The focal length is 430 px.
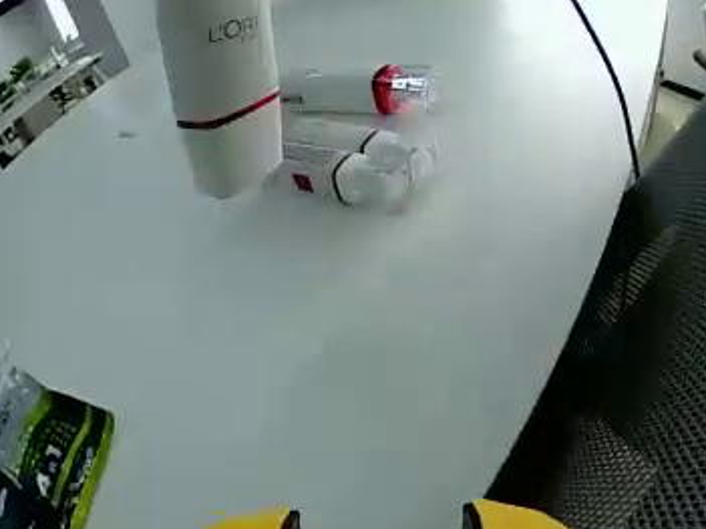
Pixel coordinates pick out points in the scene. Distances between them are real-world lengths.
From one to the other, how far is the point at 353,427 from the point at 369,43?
19.89 inches

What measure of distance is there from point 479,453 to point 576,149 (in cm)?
23.2

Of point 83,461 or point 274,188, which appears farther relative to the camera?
point 274,188

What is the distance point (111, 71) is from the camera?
2354 mm

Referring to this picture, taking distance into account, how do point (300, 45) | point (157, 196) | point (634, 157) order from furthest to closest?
point (300, 45) > point (157, 196) > point (634, 157)

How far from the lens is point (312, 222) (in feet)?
0.915

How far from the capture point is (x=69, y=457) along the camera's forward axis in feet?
0.641

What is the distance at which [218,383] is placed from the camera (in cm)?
21.0

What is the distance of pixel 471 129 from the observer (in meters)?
0.315

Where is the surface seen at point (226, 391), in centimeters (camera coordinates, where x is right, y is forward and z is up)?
(-6.6, 20.6, -6.4)

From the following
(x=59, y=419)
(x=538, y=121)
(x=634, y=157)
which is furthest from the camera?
(x=538, y=121)

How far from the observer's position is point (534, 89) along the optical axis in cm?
34.8

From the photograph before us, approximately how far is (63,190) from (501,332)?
0.566m

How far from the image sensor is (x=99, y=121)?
650 millimetres

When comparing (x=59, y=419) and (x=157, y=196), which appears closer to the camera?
(x=59, y=419)

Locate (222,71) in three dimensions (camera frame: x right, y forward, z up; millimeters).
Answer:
(-46, 135, 69)

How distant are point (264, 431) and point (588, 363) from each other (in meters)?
0.162

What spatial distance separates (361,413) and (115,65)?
9.819 ft

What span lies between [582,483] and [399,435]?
82 millimetres

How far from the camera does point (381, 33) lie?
21.44 inches

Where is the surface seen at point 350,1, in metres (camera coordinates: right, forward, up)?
(-0.011, 0.768, 0.555)

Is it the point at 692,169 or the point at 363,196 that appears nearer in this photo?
the point at 692,169

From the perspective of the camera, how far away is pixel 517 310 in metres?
0.198
